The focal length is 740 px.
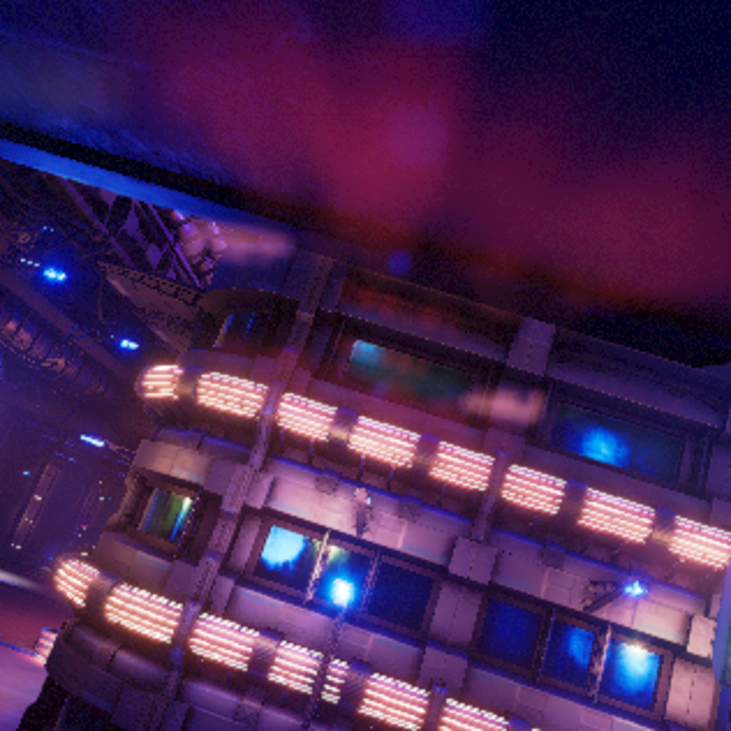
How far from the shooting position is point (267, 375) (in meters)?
16.7

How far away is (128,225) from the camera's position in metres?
26.2

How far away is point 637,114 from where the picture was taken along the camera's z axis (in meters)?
1.38

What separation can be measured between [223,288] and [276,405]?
4288 mm

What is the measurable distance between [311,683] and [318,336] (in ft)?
24.5

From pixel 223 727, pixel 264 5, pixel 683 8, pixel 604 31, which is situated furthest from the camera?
pixel 223 727

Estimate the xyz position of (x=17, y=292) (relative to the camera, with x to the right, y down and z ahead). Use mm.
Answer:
(-13865, -2969, 29966)

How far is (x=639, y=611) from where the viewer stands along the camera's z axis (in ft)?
50.2

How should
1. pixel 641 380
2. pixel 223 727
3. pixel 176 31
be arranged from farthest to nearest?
1. pixel 641 380
2. pixel 223 727
3. pixel 176 31

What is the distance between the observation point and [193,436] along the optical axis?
16.9 m

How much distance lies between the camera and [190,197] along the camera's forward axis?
2282 mm

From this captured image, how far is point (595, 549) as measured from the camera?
623 inches

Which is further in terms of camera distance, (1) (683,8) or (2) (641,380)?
(2) (641,380)

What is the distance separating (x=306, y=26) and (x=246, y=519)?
15737 millimetres

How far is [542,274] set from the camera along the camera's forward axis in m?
2.12

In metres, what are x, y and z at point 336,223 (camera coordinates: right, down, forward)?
(-0.08, -0.43, 2.22)

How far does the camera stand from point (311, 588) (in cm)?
1579

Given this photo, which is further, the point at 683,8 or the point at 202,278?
the point at 202,278

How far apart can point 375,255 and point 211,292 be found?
17438mm

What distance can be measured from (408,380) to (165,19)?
1609 centimetres

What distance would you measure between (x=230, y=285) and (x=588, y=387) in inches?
352

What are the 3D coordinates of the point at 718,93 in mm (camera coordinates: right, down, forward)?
(620, -478, 1260)

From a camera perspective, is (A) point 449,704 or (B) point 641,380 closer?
(A) point 449,704
